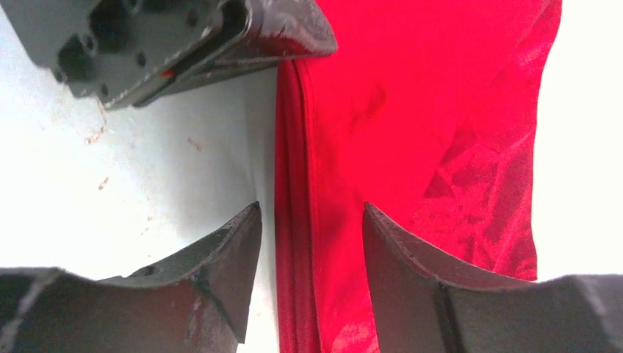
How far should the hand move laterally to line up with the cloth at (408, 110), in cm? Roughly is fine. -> 6 cm right
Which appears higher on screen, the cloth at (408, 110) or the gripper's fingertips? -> the cloth at (408, 110)
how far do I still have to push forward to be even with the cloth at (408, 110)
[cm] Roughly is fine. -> 7 cm
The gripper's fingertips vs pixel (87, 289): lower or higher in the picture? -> higher
